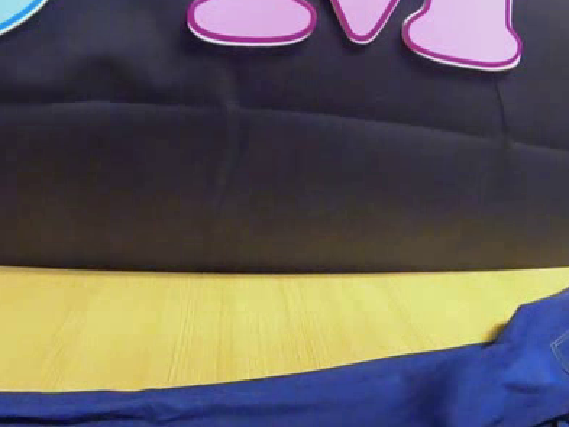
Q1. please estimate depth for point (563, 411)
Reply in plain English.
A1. From the viewpoint of this photo, point (563, 411) is 341 mm away.

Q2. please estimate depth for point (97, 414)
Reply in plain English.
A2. From the viewpoint of this photo, point (97, 414) is 334 mm away.

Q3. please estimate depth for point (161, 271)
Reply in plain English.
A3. From the viewpoint of this photo, point (161, 271) is 595 mm away.

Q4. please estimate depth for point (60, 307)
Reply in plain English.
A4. From the viewpoint of this photo, point (60, 307) is 506 mm away.

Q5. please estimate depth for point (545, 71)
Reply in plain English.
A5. From the viewpoint of this photo, point (545, 71) is 454 mm away.

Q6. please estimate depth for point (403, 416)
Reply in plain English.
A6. From the viewpoint of this photo, point (403, 416) is 367 mm away.

